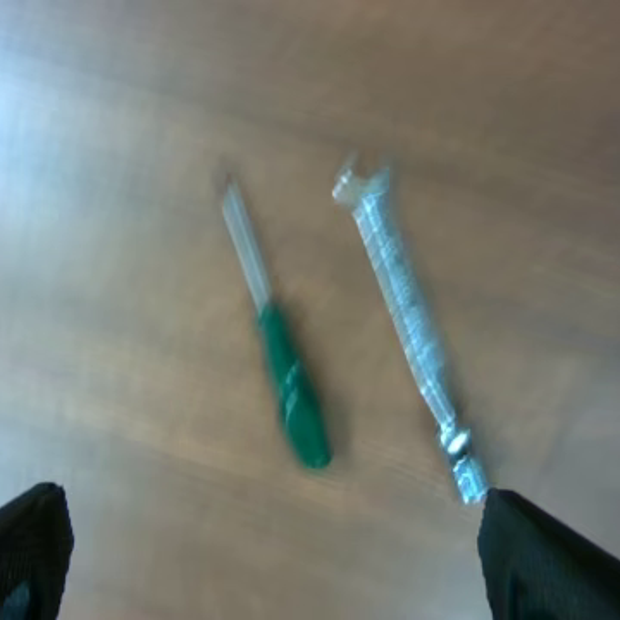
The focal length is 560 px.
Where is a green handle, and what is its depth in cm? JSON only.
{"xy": [300, 407], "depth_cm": 24.3}
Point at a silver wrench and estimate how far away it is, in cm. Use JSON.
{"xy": [360, 195], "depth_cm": 23.6}
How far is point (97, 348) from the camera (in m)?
0.258
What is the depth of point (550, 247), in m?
0.230
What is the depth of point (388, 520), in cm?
25.1
